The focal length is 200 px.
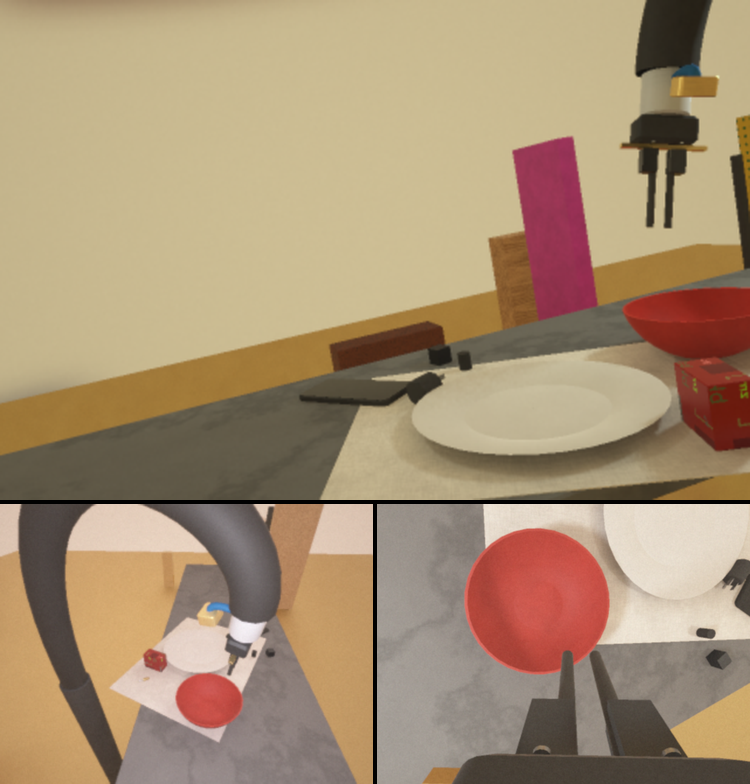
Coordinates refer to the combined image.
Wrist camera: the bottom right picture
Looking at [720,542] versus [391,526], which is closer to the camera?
[391,526]

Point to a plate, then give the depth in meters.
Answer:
(676, 525), 0.308 meters

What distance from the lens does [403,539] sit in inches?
9.65

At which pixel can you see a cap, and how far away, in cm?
[705,633], 33.7 cm

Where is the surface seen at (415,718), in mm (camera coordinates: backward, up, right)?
(-288, -105, -212)

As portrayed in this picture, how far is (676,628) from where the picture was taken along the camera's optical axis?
34.6cm

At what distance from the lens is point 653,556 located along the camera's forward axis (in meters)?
0.310

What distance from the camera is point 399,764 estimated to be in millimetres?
296

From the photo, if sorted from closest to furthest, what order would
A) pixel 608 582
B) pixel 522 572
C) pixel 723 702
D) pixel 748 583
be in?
pixel 522 572 < pixel 608 582 < pixel 748 583 < pixel 723 702

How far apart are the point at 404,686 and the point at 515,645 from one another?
0.537 feet

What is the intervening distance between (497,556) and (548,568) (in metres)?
0.071

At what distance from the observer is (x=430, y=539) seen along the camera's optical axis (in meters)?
0.251

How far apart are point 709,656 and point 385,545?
1.743 feet

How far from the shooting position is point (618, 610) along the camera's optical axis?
1.046 feet

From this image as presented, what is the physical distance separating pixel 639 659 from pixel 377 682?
0.390 m

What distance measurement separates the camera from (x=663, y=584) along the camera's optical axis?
313mm

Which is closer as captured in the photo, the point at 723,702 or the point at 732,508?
the point at 732,508

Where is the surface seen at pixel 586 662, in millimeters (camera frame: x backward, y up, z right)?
(-325, -29, 37)

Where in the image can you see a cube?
(718, 659)

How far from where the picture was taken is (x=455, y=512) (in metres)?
0.250

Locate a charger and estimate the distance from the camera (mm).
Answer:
(737, 573), 320 mm

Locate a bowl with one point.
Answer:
[536, 600]
